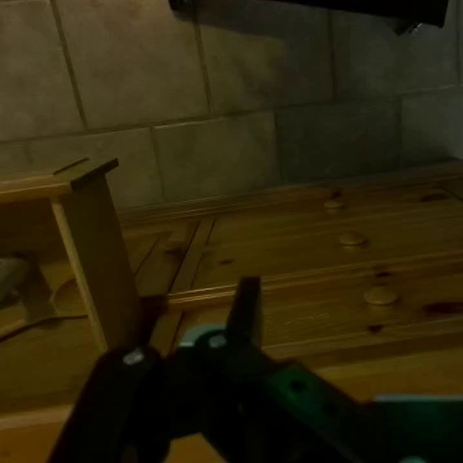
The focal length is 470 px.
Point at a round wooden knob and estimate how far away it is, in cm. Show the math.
Position in the image: (380, 296)
Edge pixels: (363, 295), (398, 295)
Apparent span = 398 - 363 = 35 px
Actual span ≈ 4.5 cm
Distance = focal length · actual span / apparent span = 470 · 4.5 / 35 = 60.4 cm
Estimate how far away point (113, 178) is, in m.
1.191
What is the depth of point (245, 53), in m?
1.123
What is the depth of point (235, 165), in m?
1.204
